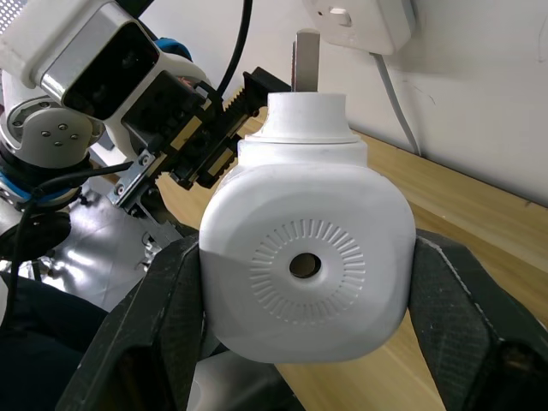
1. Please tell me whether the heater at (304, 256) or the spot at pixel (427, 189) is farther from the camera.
The spot at pixel (427, 189)
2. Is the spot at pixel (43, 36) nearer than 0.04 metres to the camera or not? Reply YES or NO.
NO
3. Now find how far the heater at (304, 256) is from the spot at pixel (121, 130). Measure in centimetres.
About 11.6 centimetres
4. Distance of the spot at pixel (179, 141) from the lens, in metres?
About 0.158 metres
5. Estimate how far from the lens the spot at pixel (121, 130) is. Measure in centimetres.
About 15.8 centimetres
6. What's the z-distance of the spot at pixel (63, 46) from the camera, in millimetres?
About 110 millimetres
